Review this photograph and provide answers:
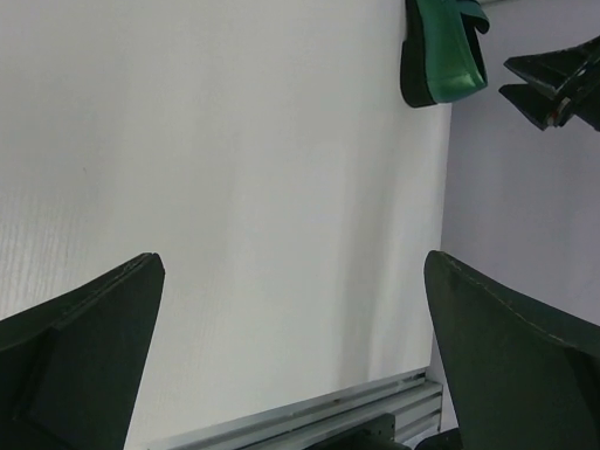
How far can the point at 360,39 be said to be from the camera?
1.776 feet

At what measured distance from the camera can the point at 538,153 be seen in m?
0.78

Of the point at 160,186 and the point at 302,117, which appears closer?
the point at 160,186

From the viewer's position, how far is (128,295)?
0.392ft

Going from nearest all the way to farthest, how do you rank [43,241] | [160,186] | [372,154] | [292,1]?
[43,241] < [160,186] < [292,1] < [372,154]

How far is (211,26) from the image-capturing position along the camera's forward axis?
13.86 inches

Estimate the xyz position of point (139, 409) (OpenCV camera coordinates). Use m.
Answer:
(-0.112, 0.129, 0.321)

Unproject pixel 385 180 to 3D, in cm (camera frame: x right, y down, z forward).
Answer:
(11.3, -6.0, 61.1)

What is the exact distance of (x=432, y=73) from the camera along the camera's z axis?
61.7 centimetres

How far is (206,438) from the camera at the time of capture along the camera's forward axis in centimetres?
37.7

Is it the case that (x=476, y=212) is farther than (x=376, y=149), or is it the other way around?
(x=476, y=212)

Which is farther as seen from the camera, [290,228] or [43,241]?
[290,228]

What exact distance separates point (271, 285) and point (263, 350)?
0.194ft

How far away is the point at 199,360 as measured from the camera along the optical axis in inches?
14.31

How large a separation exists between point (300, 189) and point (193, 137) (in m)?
0.14

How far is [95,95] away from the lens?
0.28 meters

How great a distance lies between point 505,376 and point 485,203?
78.9cm

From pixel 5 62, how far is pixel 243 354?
0.933 feet

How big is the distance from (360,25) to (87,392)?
0.54 meters

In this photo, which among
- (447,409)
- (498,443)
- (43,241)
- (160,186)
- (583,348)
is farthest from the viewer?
(447,409)

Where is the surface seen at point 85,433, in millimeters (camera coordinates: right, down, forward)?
(-45, 44, 97)

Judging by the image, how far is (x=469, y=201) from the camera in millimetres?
842

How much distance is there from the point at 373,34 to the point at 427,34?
0.10 meters
